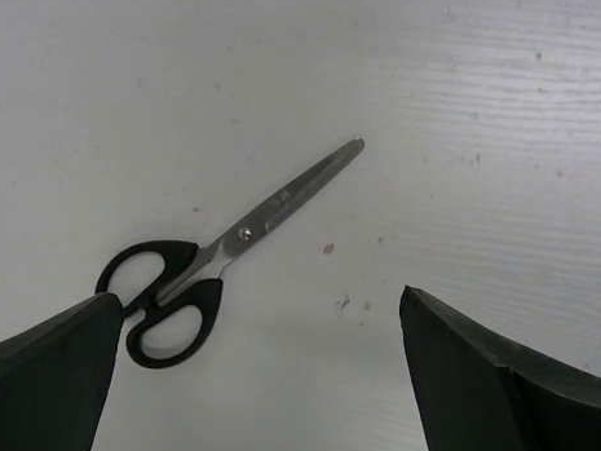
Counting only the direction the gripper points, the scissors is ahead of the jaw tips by 68 mm.
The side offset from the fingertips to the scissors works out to 38 mm to the left.
